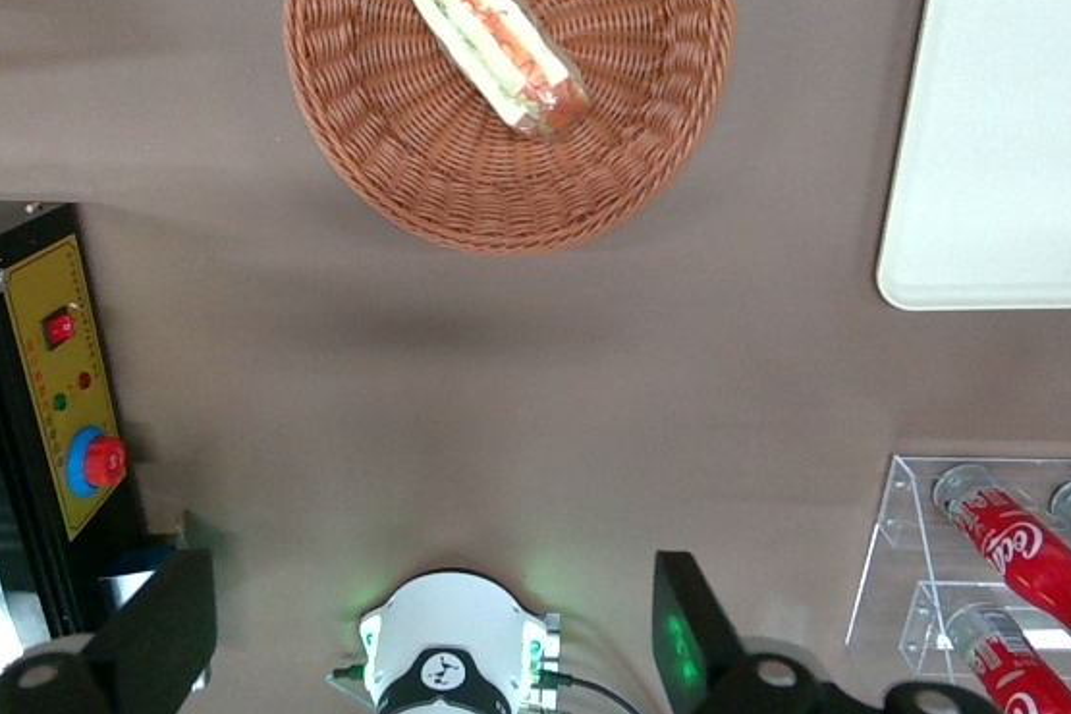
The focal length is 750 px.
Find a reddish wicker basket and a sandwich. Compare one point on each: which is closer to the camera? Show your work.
Reddish wicker basket: at (373, 139), depth ≈ 54.7 cm
Sandwich: at (494, 31), depth ≈ 44.5 cm
Depths: 44.5 < 54.7
Closer: sandwich
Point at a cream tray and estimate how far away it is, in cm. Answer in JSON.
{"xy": [1002, 120], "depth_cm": 54.9}
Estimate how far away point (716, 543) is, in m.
0.712
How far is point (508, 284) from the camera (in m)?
0.616
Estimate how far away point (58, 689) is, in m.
0.101
